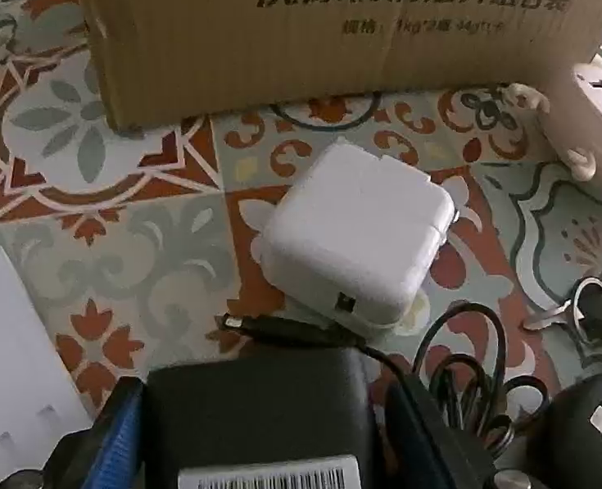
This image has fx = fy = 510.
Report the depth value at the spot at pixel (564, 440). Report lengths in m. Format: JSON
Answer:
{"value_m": 0.112}
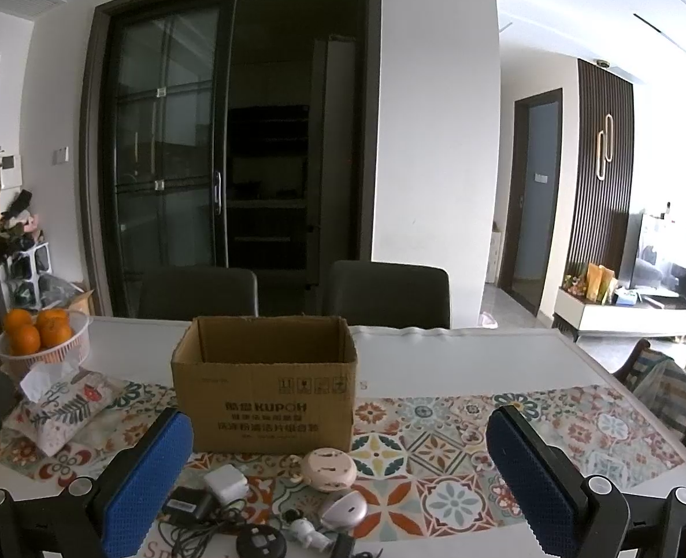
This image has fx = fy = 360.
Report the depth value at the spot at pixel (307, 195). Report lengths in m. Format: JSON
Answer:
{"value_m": 1.862}
